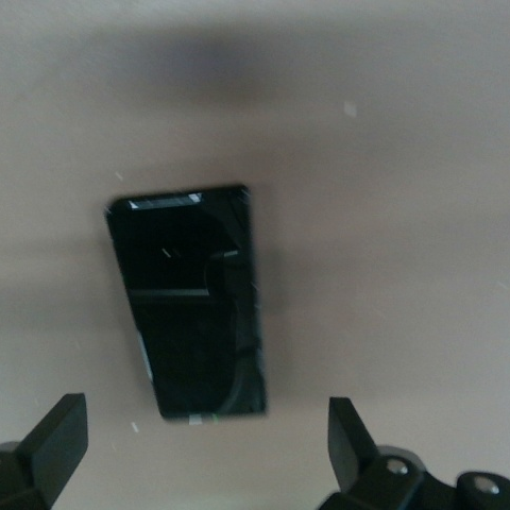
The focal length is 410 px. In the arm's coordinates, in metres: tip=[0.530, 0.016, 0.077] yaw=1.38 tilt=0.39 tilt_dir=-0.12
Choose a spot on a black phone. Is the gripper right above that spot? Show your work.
Black phone: pixel (183, 243)
Where the gripper would land: (213, 302)
Offset right in the picture ~ -0.014 m
Offset up in the picture ~ 0.037 m
Picture right, in the arm's axes = (cos(yaw), sin(yaw)) = (cos(1.38), sin(1.38)) = (0.190, 0.982)
Picture up, in the arm's axes = (-sin(yaw), cos(yaw)) = (-0.982, 0.190)
Move = offset right * picture right + offset up * picture up = -0.014 * (0.190, 0.982) + 0.037 * (-0.982, 0.190) = (-0.039, -0.007) m
Target = tip + move = (0.530, 0.016) + (-0.039, -0.007) = (0.491, 0.009) m
Length of the move = sqrt((-0.039)**2 + (-0.007)**2) = 0.040 m
Lined up (within 0.02 m)? 0.040 >= 0.02, so no
